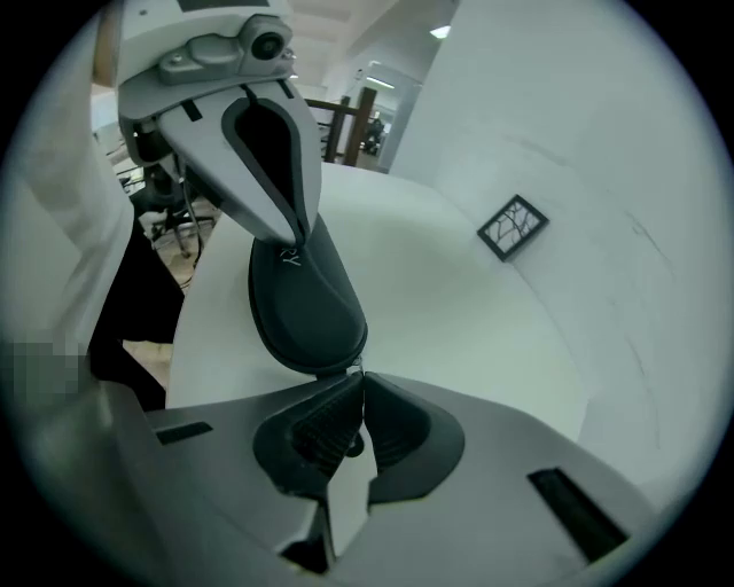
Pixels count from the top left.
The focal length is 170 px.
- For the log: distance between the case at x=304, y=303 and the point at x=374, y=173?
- The direct distance between the case at x=304, y=303 and the point at x=374, y=173 works out to 55 centimeters.
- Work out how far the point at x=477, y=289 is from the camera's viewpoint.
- The point at x=477, y=289 appears at a camera distance of 25 centimeters.
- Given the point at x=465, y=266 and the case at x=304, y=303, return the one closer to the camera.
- The point at x=465, y=266 and the case at x=304, y=303 differ in depth, and the closer of them is the case at x=304, y=303.
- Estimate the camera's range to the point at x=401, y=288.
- From the lens, the point at x=401, y=288 is about 21 centimeters away.
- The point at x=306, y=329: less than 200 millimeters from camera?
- Yes.
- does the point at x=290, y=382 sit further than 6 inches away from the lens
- No.
